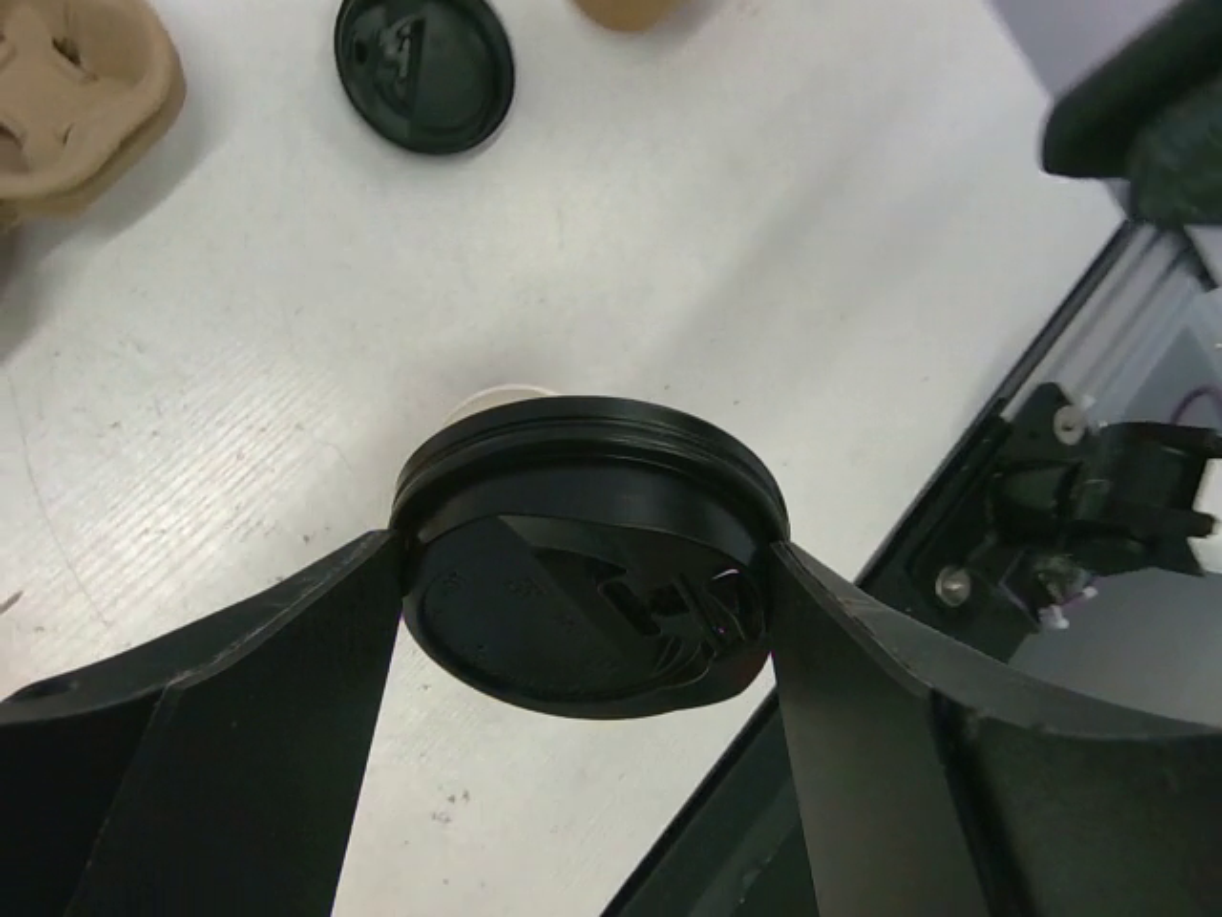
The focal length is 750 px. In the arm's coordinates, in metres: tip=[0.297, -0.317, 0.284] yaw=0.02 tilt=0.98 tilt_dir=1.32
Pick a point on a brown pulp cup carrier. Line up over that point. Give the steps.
Brown pulp cup carrier: pixel (90, 71)
Going straight down, the gripper lands at: (581, 553)
Gap right in the image ≈ -0.148 m
Gap up in the image ≈ 0.195 m
Image right, in the arm's axes = (cos(yaw), sin(yaw)) = (cos(0.02), sin(0.02)) = (1.000, 0.020)
Image up, in the arm's axes = (-sin(yaw), cos(yaw)) = (-0.020, 1.000)
Move = gap right · image right + gap up · image up = -0.148 · (1.000, 0.020) + 0.195 · (-0.020, 1.000) = (-0.152, 0.192) m
New position = tip + move = (0.297, -0.317) + (-0.152, 0.192) = (0.145, -0.125) m
Length of the move = √((-0.152)² + 0.192²) = 0.245 m
Lined up to begin with (within 0.02 m)? 0.245 ≥ 0.02, so no
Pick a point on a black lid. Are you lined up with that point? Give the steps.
Black lid: pixel (426, 65)
Going straight down, the gripper lands at: (581, 553)
Gap right in the image ≈ -0.003 m
Gap up in the image ≈ 0.233 m
Image right, in the arm's axes = (cos(yaw), sin(yaw)) = (cos(0.02), sin(0.02)) = (1.000, 0.020)
Image up, in the arm's axes = (-sin(yaw), cos(yaw)) = (-0.020, 1.000)
Move = gap right · image right + gap up · image up = -0.003 · (1.000, 0.020) + 0.233 · (-0.020, 1.000) = (-0.008, 0.233) m
New position = tip + move = (0.297, -0.317) + (-0.008, 0.233) = (0.289, -0.084) m
Length of the move = √((-0.008)² + 0.233²) = 0.233 m
Lined up (within 0.02 m)? 0.233 ≥ 0.02, so no
